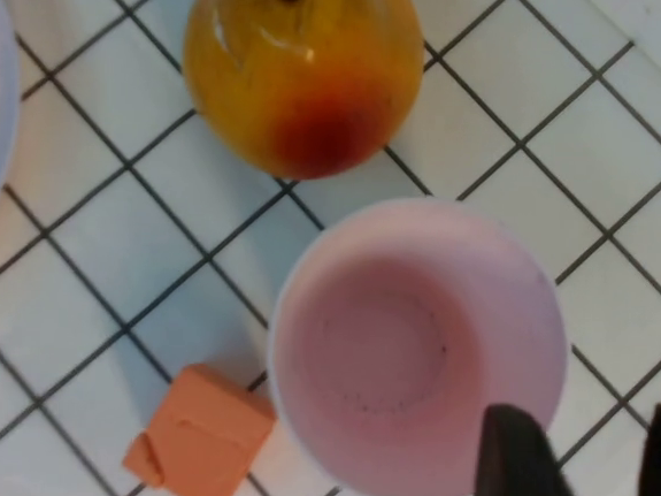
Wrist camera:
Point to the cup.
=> x=408, y=345
